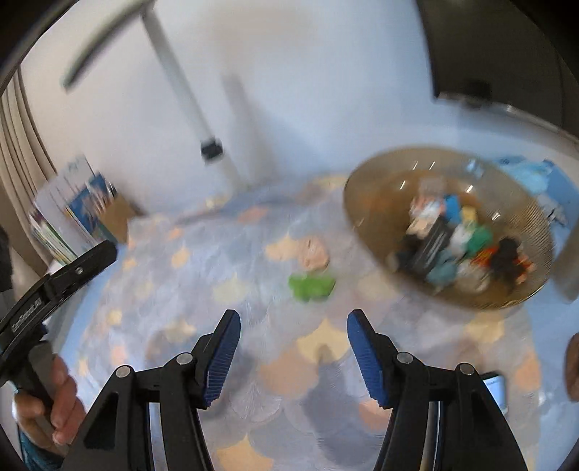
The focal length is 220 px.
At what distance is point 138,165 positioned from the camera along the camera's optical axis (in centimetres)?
41.9

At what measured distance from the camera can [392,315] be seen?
0.652 ft

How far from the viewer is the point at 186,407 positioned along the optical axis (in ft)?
0.162

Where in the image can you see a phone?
[497, 389]

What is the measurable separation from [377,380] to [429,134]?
0.408 meters

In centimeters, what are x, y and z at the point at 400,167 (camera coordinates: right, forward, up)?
(15.2, 26.9, 12.3)

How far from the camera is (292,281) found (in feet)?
0.808

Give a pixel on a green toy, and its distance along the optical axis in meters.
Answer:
(312,286), 0.240 meters

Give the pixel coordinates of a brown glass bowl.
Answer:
[377,214]

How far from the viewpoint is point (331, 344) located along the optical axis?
198 mm

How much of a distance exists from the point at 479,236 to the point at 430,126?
0.759ft

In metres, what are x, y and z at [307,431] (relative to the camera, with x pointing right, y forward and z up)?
(0.014, 0.147, -0.149)

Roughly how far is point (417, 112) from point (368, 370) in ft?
1.291

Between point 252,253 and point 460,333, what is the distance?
27.7 cm

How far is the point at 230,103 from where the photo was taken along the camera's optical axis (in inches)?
12.37

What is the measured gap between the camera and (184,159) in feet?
1.331

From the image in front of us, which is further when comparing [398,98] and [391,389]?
[398,98]

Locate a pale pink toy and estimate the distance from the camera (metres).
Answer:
(314, 254), 0.270 metres

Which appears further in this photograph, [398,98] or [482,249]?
[398,98]

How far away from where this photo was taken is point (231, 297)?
0.893ft
